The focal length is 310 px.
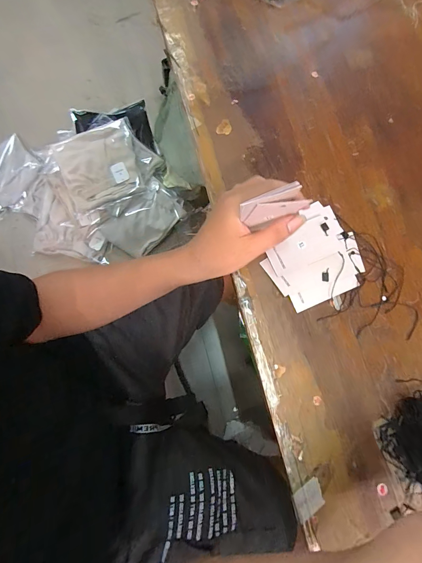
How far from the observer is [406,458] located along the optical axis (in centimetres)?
32.7

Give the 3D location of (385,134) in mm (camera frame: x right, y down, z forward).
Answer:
(240, -203, 401)

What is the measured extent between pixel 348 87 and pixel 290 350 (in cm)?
37.9

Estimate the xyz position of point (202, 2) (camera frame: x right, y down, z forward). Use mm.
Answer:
(-14, -439, 445)

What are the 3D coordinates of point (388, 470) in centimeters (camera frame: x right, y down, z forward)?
(17.9, 18.9, 32.7)

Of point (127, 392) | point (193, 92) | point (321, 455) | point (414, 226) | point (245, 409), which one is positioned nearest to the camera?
point (321, 455)

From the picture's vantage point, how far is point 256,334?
0.35 metres

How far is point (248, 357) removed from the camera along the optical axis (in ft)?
3.54

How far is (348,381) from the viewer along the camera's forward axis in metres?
0.34

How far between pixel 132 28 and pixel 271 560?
5.834 ft

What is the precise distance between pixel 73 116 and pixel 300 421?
4.013 ft

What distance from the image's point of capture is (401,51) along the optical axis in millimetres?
424

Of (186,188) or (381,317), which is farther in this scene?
(186,188)

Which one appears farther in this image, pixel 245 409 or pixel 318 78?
pixel 245 409

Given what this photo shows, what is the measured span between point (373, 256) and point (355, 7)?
0.41m

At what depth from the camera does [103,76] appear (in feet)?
5.00

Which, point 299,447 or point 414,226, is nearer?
point 299,447

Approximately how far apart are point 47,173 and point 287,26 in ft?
3.10

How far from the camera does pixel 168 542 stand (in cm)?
42.8

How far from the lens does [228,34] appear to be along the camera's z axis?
42.7 cm

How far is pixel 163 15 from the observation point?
0.44m

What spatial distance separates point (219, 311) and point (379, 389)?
78.0cm

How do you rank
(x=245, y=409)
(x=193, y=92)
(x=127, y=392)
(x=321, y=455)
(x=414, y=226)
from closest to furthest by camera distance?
(x=321, y=455), (x=414, y=226), (x=193, y=92), (x=127, y=392), (x=245, y=409)
